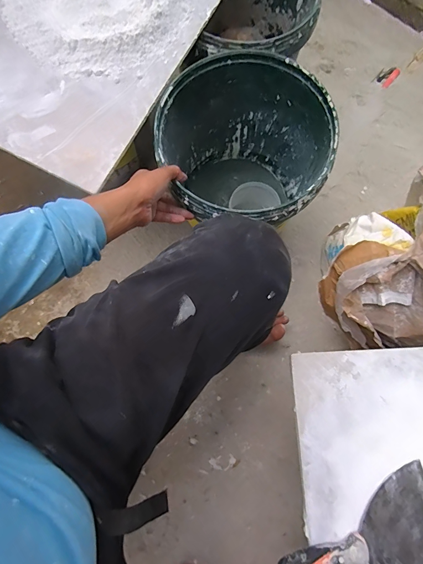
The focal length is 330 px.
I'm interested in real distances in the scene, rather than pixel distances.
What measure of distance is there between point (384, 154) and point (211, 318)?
2.943ft

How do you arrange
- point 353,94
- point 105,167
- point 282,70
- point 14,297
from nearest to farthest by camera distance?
point 14,297, point 105,167, point 282,70, point 353,94

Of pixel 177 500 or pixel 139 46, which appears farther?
pixel 177 500

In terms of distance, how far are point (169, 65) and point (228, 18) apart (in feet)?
1.401

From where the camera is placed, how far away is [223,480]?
2.390 ft

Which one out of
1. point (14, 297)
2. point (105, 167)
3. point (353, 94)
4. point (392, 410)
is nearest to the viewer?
point (14, 297)

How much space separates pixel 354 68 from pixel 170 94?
759mm

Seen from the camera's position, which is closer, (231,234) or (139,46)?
(231,234)

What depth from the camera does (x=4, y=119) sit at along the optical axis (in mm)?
539

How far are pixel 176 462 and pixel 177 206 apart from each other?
1.827 ft

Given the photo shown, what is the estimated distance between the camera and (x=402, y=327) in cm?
57.4

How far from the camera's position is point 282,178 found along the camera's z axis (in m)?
0.833

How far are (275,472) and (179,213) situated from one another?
59.3 centimetres

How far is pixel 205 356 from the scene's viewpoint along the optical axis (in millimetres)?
319

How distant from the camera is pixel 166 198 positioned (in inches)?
22.41

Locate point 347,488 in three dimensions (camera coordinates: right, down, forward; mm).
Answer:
(173, 263, 421)

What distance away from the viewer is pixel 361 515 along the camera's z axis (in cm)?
41.2

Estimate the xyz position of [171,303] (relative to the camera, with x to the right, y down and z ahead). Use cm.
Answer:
(-3.7, 2.0, 30.6)

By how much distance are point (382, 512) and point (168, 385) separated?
0.328 m

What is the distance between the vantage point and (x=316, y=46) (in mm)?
1029

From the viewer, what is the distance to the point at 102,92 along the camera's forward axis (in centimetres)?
55.3

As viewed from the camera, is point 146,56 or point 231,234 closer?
point 231,234

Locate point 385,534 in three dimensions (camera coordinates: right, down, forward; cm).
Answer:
(21.3, 31.0, 40.5)
